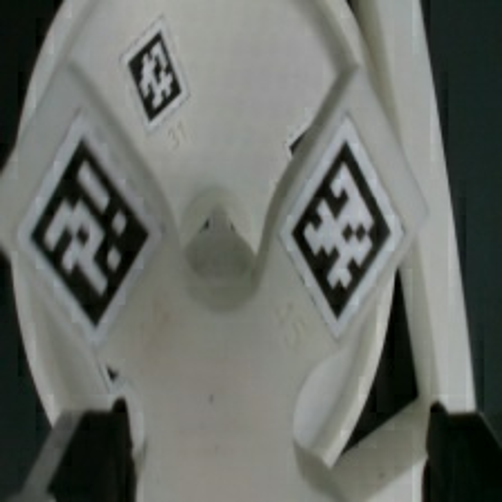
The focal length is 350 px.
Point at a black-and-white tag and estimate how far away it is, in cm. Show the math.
Pixel: (344, 227)
Endpoints: (296, 200), (388, 255)
Span in the image = √((388 - 296)² + (255 - 200)²) = 107 px
True span ≈ 2.7 cm
Depth = focal length × true span / span in the image = 350 × 2.7 / 107 = 8.8 cm
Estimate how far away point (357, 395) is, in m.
0.220
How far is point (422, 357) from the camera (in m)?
0.218
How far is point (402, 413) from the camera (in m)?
0.230
